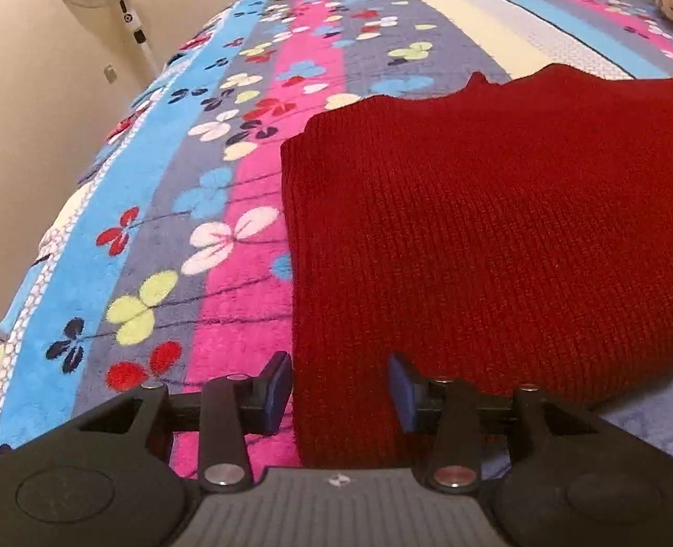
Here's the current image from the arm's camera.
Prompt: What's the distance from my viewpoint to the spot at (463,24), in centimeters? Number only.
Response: 56.9

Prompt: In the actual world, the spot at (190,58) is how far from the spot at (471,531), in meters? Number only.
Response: 0.912

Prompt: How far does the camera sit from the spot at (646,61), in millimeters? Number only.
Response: 417

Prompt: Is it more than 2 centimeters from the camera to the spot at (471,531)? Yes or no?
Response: yes

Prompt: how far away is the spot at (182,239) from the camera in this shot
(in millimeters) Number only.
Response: 319

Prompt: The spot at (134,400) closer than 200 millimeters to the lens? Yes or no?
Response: yes

